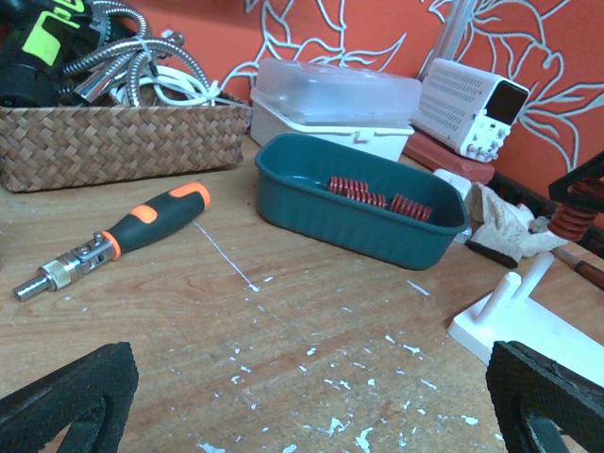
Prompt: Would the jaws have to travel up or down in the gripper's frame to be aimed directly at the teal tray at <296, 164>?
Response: Down.

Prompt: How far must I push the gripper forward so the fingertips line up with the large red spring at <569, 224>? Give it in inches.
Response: About 8.5 inches.

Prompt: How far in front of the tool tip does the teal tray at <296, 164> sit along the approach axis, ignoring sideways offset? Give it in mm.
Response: About 432 millimetres.

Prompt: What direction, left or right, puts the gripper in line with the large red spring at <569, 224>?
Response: Right.

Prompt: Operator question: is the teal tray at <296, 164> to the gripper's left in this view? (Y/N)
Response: Y.

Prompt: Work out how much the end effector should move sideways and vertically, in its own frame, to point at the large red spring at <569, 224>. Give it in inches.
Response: Right: 8.7 inches, down: 2.3 inches.

